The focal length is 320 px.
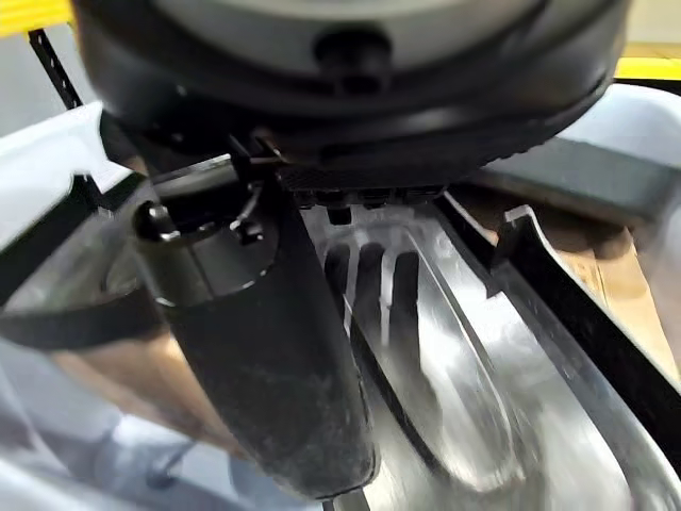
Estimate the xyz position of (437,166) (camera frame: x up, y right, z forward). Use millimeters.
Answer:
(22, 22, 71)

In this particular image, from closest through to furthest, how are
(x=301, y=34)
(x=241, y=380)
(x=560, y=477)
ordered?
(x=301, y=34) < (x=241, y=380) < (x=560, y=477)

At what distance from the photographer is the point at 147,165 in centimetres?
6.5

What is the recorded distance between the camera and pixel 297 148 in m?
0.063

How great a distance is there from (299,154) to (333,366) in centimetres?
5.4

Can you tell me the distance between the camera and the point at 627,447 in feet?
0.292

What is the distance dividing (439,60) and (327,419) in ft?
0.274

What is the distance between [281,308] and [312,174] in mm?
30

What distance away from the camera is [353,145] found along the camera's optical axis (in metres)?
0.062

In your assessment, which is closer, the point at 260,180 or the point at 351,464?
the point at 260,180

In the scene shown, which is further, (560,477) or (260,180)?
(560,477)

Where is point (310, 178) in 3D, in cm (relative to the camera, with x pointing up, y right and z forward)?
(2.0, -0.6, 7.2)

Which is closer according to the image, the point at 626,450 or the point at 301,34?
the point at 301,34

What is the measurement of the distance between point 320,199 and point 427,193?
3.1cm

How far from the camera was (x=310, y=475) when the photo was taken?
0.304 feet

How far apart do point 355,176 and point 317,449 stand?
0.073 metres

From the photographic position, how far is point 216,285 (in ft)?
0.198

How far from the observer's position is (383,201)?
98 millimetres

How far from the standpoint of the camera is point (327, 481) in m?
0.096

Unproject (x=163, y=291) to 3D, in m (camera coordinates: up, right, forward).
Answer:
(-0.005, -0.033, 0.061)

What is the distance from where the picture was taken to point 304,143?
0.062 metres

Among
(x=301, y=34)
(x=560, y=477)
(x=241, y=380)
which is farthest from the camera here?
(x=560, y=477)

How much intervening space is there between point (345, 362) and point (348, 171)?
52mm
